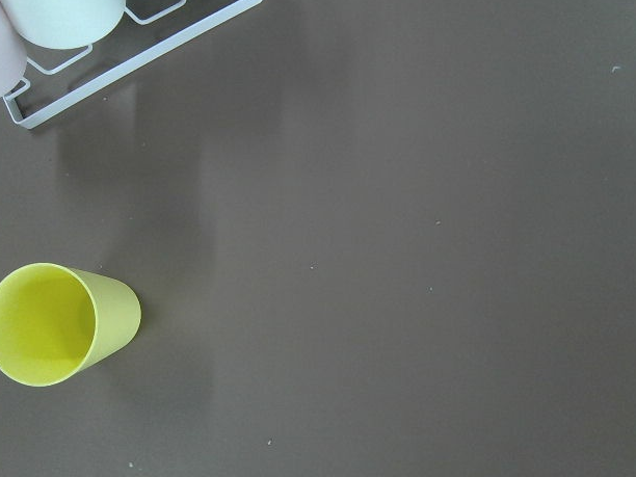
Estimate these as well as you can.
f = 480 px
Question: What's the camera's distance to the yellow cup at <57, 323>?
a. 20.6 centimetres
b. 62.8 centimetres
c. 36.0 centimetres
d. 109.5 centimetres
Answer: c

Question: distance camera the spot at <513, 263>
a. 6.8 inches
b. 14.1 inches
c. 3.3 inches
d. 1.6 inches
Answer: b

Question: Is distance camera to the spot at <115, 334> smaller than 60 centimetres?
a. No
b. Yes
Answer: b

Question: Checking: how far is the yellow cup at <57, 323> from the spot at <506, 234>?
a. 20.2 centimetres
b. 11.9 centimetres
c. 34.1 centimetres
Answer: c

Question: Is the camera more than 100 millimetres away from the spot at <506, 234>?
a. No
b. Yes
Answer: b

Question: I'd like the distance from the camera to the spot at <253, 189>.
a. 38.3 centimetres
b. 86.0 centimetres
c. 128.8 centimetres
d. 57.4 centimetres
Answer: a

